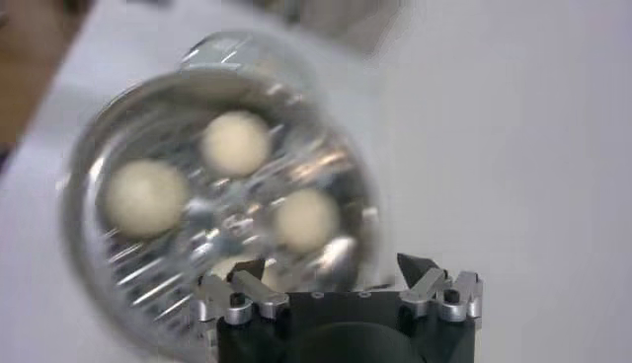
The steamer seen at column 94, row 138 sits 0.277 m from the camera.
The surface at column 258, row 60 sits 0.677 m from the camera.
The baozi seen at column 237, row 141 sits 0.364 m from the camera.
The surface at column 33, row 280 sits 0.384 m from the camera.
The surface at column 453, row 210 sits 0.503 m from the camera.
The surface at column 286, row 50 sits 0.723 m from the camera.
